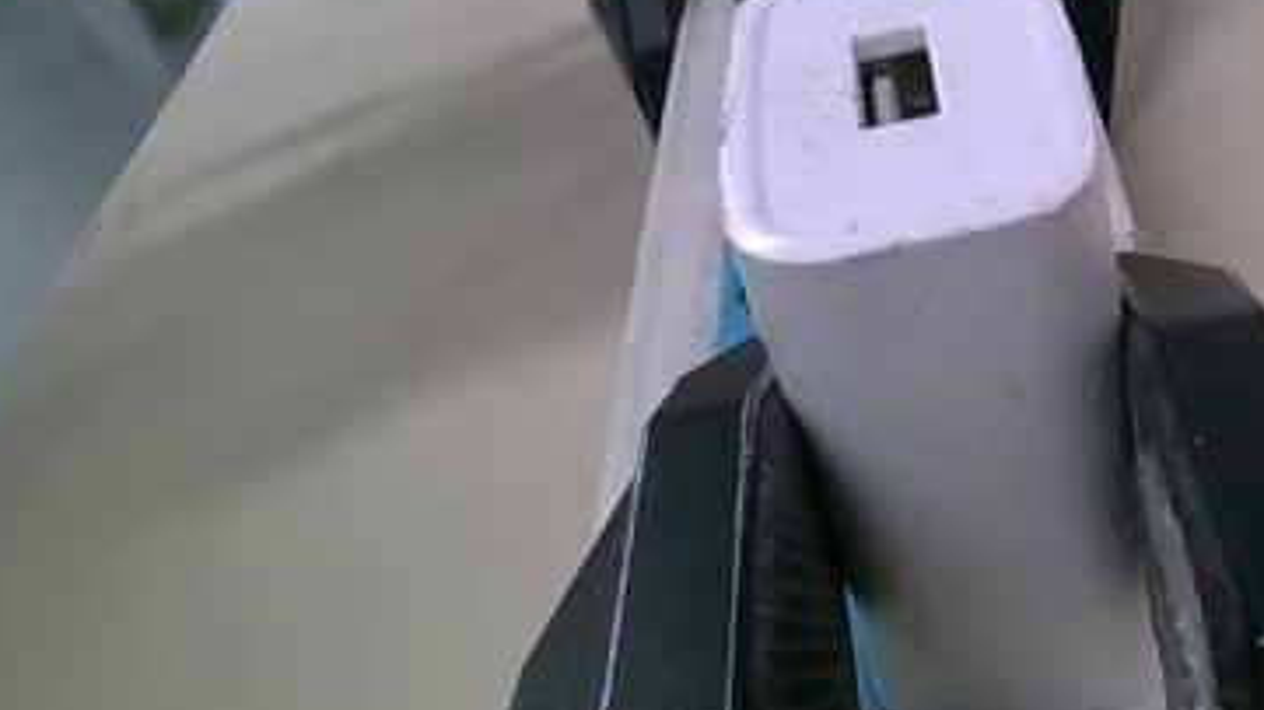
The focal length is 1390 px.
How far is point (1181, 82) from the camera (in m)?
0.207
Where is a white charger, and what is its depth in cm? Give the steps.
Location: (926, 292)
Edges: (784, 388), (1117, 293)
Size in pixels = sqrt((1117 - 784)^2 + (388 - 293)^2) = 346 px
Physical size ≈ 2.1 cm
Distance from the camera = focal length * physical size / size in pixels = 1390 * 2.1 / 346 = 8.4 cm
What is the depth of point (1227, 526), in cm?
6.6
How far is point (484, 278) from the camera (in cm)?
23.1
